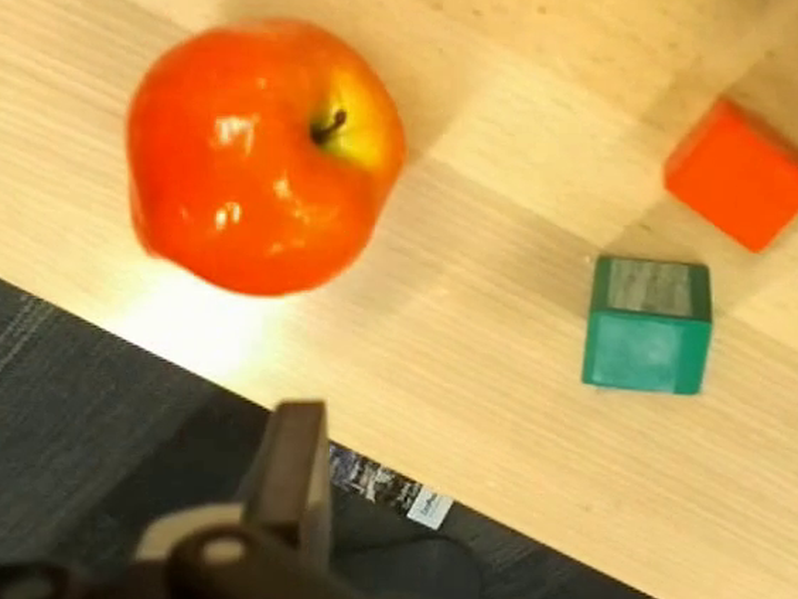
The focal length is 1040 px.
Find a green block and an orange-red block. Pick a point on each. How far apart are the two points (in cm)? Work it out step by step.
Green block: at (652, 293), depth ≈ 32.0 cm
Orange-red block: at (742, 177), depth ≈ 30.2 cm
Gap across the image ≈ 3.9 cm
Depth gap = 32.0 - 30.2 = 1.8 cm
Straight-line distance = √(gap across the image² + depth gap²) = √(3.9² + 1.8²) = 4.3 cm
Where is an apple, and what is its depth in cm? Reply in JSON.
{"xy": [263, 116], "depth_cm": 25.9}
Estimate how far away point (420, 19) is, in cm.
31.3
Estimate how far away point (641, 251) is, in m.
0.341
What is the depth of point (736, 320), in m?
0.350
